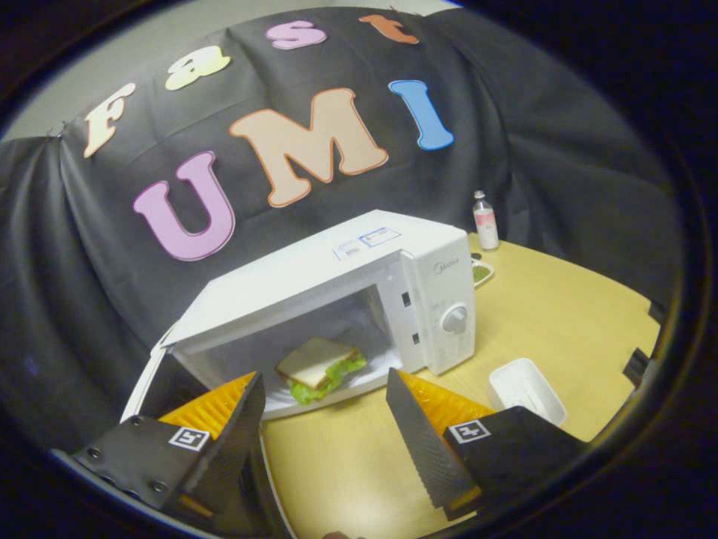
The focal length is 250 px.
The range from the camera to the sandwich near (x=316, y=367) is 34.9 cm.
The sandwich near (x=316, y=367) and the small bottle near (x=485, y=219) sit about 58.2 cm from each other.
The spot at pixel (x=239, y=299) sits 29.4 cm from the camera.
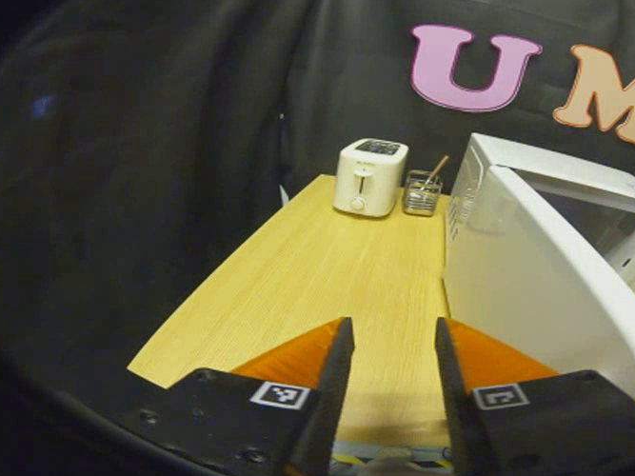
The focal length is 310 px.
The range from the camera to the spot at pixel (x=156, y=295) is 57.2 cm.
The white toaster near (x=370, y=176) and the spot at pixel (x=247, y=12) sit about 46.6 cm from each other.
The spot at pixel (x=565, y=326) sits 13.2 cm from the camera.
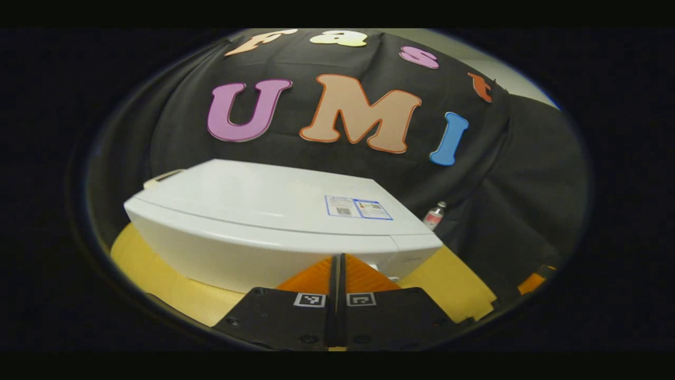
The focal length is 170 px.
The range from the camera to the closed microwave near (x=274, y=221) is 15.5 cm.
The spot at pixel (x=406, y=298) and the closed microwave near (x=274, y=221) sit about 13.5 cm from each other.
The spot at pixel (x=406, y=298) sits 6.8 cm from the camera.
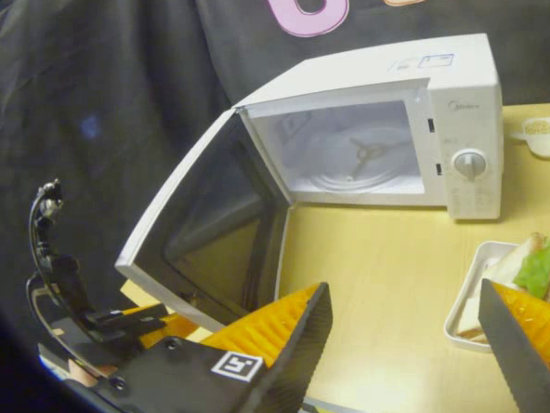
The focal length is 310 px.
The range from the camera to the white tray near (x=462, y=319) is 26.0 cm.
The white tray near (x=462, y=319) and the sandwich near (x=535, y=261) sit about 12.2 cm from each other.
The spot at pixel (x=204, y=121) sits 111.8 cm from the camera.
